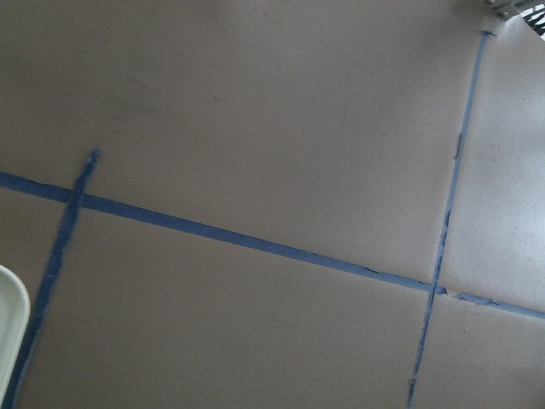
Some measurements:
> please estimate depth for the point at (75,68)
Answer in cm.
28.0 cm.
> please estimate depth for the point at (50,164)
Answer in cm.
27.4 cm.
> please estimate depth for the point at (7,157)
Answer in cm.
26.1 cm.
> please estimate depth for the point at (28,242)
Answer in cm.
26.8 cm.
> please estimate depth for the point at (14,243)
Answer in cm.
26.4 cm.
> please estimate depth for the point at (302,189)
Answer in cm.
37.9 cm.
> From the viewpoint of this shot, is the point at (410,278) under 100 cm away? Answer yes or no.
Yes.
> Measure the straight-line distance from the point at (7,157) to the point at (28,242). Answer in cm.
5.8 cm.
